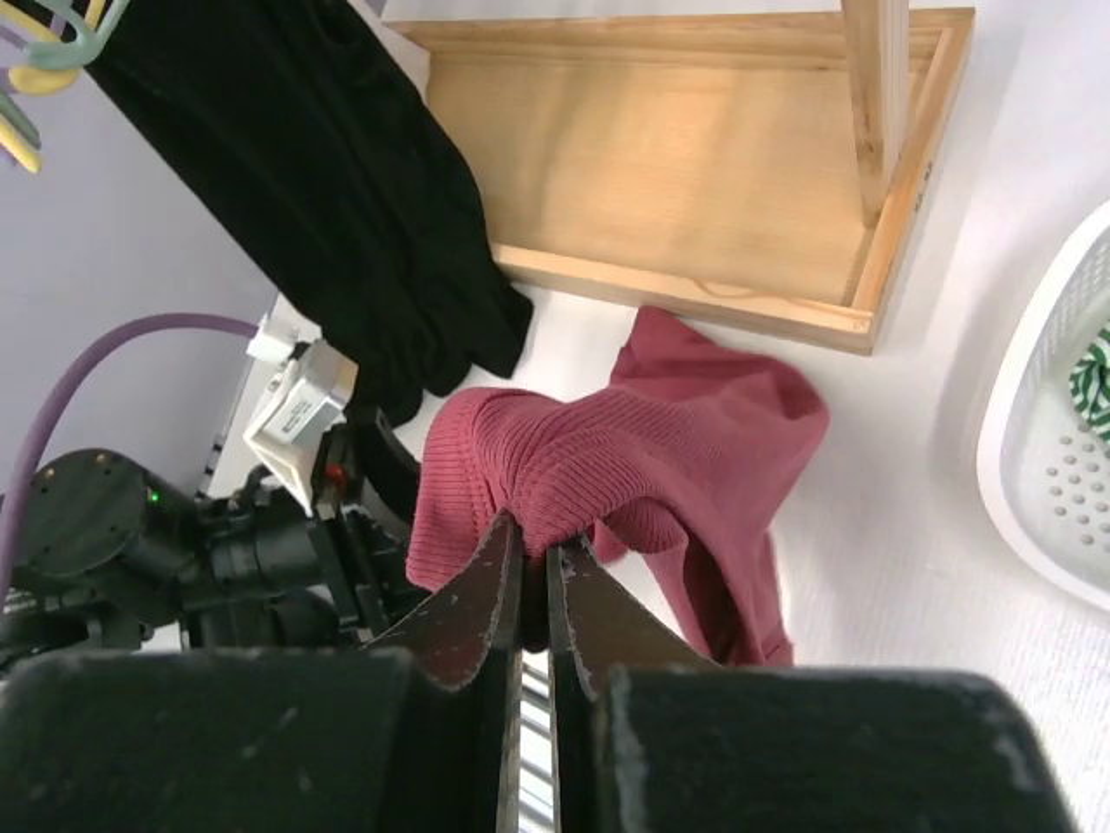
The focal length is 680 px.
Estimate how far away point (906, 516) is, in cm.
45.5
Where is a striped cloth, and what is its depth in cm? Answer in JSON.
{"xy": [1093, 372], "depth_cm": 40.0}
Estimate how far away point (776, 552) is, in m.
0.49
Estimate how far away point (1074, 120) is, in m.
0.46
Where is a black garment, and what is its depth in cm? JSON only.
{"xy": [274, 103], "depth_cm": 49.5}
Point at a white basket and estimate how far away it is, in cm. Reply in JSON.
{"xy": [1043, 460], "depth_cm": 42.4}
